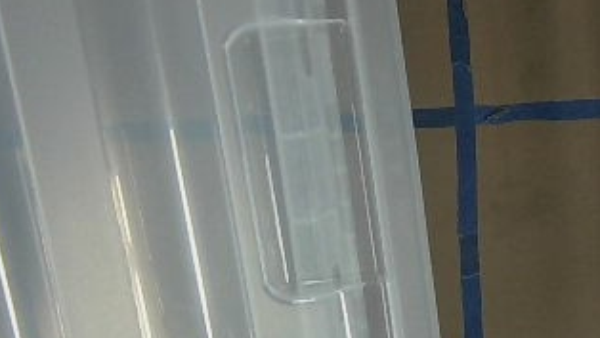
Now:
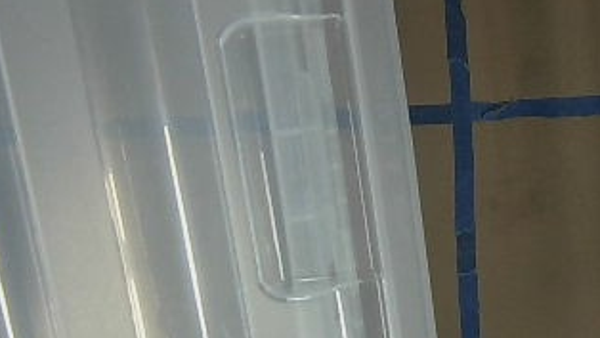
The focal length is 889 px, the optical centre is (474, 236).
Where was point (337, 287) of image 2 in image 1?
[341, 289]
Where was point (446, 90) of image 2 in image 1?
[449, 93]
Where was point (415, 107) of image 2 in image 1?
[418, 111]
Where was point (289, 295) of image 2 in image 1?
[294, 297]
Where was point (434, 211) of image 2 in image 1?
[438, 213]
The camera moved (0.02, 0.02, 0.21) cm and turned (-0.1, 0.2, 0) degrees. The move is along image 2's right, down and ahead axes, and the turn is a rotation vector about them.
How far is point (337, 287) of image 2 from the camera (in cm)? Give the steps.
Match in image 1: (341, 289)
Lens distortion: small
With the camera's turn undone = (341, 289) rotated by (0.1, -0.2, 0) degrees = (338, 287)
Shift in x = 338 - 337 = 1 px, too small to triangulate
Depth by eye: about 31.8 cm
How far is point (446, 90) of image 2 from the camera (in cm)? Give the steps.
Match in image 1: (449, 93)
Lens distortion: small
With the camera's turn undone = (449, 93) rotated by (0.1, -0.2, 0) degrees = (446, 91)
Shift in y = 91 - 90 = 1 px, too small to triangulate
Depth by eye: about 44.6 cm
